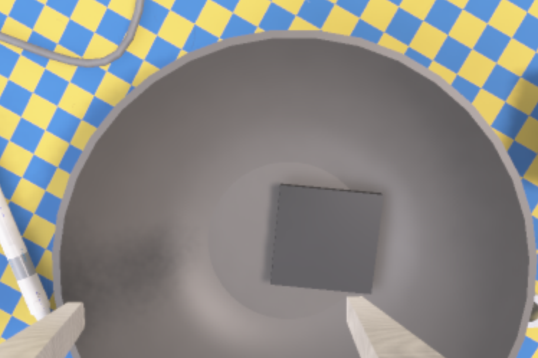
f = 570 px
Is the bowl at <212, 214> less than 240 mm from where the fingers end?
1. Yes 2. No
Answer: 1. Yes
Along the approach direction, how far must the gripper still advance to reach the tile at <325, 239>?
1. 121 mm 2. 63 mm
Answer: 1. 121 mm
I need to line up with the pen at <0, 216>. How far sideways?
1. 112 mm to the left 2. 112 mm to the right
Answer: 1. 112 mm to the left
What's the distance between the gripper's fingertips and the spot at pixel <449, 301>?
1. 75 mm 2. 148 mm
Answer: 2. 148 mm
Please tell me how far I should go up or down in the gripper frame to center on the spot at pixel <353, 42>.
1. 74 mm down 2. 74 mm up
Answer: 2. 74 mm up
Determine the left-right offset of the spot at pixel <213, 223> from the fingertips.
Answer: 9 mm to the left
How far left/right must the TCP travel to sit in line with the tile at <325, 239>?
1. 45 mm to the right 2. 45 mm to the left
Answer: 1. 45 mm to the right
